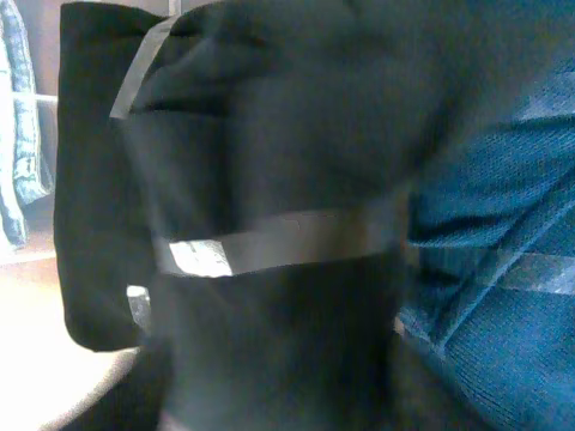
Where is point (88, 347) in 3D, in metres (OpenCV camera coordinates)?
(-0.111, 0.074, 0.209)

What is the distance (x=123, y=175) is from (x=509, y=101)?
15.4cm

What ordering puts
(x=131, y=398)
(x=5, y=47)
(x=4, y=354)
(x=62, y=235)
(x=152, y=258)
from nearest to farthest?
(x=131, y=398) → (x=152, y=258) → (x=62, y=235) → (x=5, y=47) → (x=4, y=354)

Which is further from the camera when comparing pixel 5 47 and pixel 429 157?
pixel 5 47

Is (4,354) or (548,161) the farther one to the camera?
(4,354)

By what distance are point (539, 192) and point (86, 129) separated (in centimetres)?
18.9

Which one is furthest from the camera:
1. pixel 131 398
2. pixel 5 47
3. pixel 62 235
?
pixel 5 47

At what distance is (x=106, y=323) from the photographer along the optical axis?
0.642 feet

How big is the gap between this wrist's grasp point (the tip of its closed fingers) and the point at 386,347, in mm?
31

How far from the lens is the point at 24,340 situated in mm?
308

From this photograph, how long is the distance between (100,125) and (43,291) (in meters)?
0.18

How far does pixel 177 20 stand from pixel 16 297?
26.7 cm

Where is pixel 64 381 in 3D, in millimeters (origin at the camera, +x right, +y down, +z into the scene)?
(-177, 132, 295)

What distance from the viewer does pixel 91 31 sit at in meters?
0.19

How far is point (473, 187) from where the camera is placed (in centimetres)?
13.7

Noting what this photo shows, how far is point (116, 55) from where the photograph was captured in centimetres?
18.6

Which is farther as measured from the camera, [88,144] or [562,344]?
[88,144]

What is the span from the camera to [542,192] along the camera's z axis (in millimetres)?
128

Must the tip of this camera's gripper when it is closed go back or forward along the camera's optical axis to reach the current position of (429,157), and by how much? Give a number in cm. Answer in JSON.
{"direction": "forward", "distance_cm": 4.3}

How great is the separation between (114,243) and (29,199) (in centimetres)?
14.3

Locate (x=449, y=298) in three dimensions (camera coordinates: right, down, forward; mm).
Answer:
(59, 31, 146)

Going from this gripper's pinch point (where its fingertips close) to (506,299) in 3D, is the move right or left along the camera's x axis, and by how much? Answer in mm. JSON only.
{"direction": "right", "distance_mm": 81}

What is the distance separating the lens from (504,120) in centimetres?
12.9

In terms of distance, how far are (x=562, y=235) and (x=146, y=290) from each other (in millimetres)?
162

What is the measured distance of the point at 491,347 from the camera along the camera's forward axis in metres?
0.14

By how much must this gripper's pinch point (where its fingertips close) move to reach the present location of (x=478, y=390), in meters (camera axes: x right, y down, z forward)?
(0.075, 0.029, 0.049)

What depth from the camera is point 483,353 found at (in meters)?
0.14
